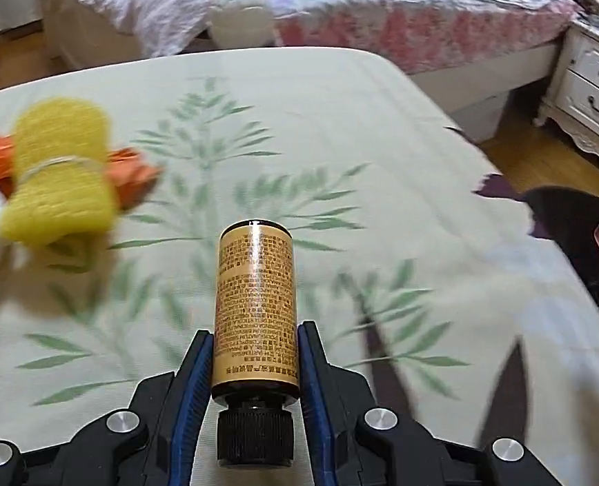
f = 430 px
* **the surface at (275, 326) distance from lens:** 11 cm
* **distance from camera to the surface at (257, 258):** 12 cm
* **the surface at (155, 459) range from camera:** 7 cm
* **Euclidean the surface at (155, 459)–the surface at (257, 258):** 6 cm
